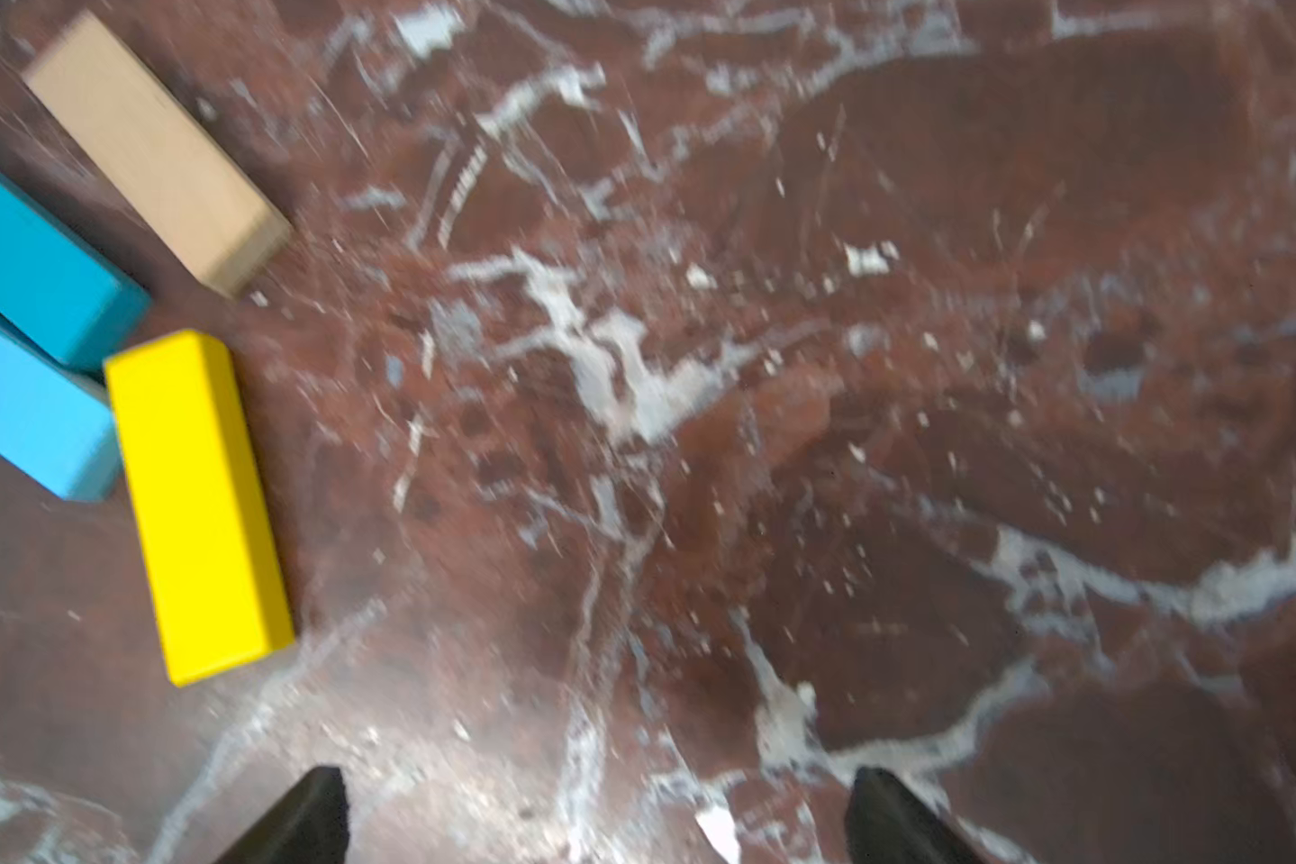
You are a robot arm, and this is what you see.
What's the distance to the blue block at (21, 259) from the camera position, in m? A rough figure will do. 0.19 metres.
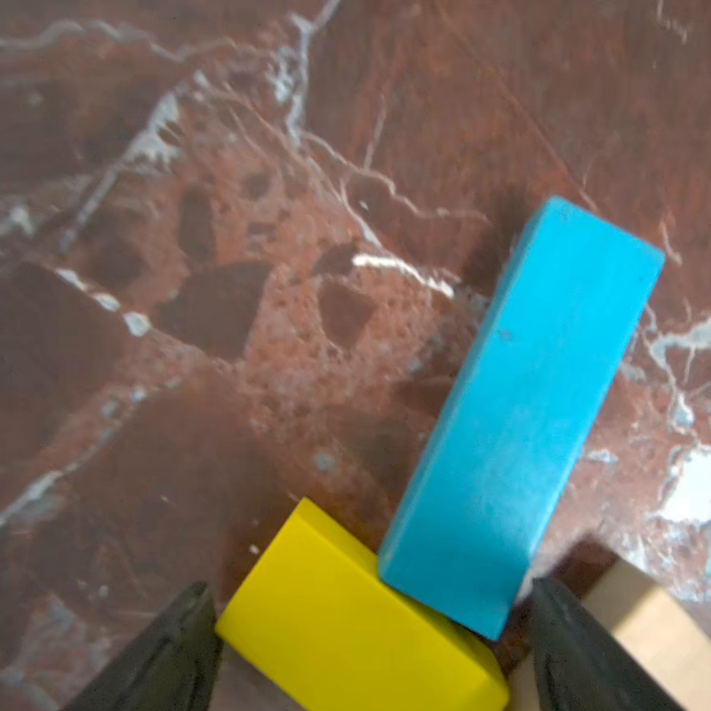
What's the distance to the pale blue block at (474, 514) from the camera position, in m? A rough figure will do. 0.09 metres.
